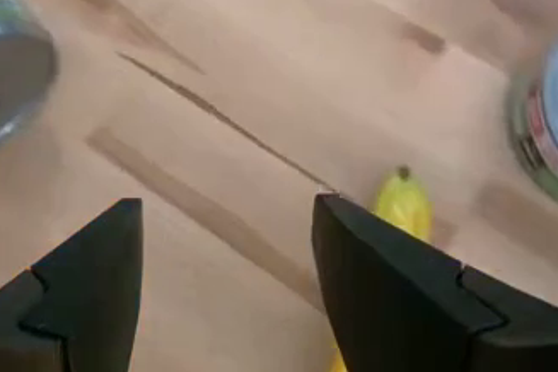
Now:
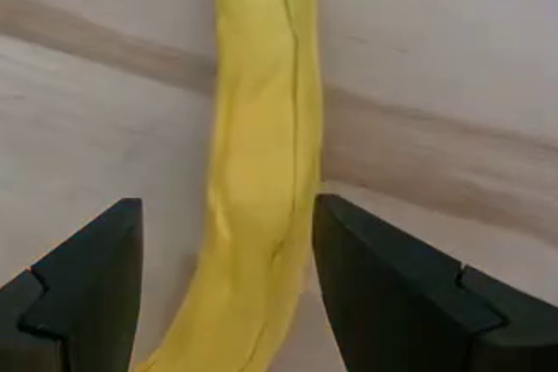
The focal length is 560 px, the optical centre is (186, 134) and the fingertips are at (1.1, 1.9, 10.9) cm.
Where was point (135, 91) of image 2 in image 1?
[279, 294]
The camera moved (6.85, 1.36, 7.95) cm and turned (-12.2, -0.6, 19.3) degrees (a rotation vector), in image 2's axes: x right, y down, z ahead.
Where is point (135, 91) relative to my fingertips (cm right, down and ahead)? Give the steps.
In image 1: (279, 294)
Lens distortion: small
Corrected for the turn = (279, 294) rotated by (12.2, 0.6, -19.3) degrees = (309, 134)
Disparity in x = 309 - 135 = 174 px
Pixels from centre = 309 - 186 = 123 px
Depth = (focal length * move right - pixels from centre * move ahead) / disparity = (560 * 6.85 - 123 * 7.95) / 174 = (3836 - 977.85) / 174 = 2858.15 / 174 = 16.4 cm
Right of the camera = (x - centre x) * depth / focal length = (135 - 186) * 16.4 / 560 = -1.5 cm
Down from the camera = (y - centre y) * depth / focal length = (91 - 134) * 16.4 / 560 = -1.3 cm
Offset = (right, down, depth) - fingertips = (-1.5, -1.3, 16.4) - (1.1, 1.9, 10.9) = (-2.6, -3.2, 5.5) cm
If I closed now, would that point be between the fingertips? no
